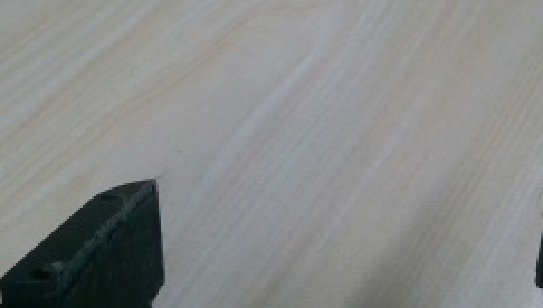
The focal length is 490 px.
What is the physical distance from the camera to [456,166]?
15.3 centimetres

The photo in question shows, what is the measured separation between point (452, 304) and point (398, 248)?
2.2cm

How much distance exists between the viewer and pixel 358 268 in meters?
0.139

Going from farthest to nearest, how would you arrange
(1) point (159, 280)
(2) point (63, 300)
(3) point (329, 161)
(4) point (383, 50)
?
(4) point (383, 50), (3) point (329, 161), (1) point (159, 280), (2) point (63, 300)

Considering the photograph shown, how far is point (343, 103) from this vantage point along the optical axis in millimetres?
166

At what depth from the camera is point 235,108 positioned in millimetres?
167

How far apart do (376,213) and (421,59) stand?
64 millimetres

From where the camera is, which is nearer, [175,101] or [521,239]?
[521,239]

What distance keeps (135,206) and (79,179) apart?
78mm

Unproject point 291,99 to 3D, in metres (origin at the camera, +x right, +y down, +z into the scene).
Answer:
(0.007, -0.019, 0.168)

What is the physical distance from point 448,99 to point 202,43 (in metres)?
0.090

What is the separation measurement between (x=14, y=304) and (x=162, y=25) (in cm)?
13.8

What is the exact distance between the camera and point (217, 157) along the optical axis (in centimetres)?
15.9

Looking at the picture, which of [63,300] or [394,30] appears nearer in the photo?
[63,300]

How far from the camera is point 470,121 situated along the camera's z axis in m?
0.161

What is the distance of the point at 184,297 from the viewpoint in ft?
0.452

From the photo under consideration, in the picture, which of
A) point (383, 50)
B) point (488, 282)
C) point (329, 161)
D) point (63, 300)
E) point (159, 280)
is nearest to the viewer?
point (63, 300)

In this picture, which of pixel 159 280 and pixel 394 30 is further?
pixel 394 30

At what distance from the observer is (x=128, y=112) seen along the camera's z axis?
16.8cm

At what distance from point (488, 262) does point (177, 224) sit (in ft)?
0.307

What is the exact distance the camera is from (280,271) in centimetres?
14.0

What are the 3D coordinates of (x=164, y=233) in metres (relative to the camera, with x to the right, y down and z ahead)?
(-0.032, 0.024, 0.147)

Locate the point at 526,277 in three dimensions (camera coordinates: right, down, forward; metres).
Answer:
(0.075, 0.036, 0.135)
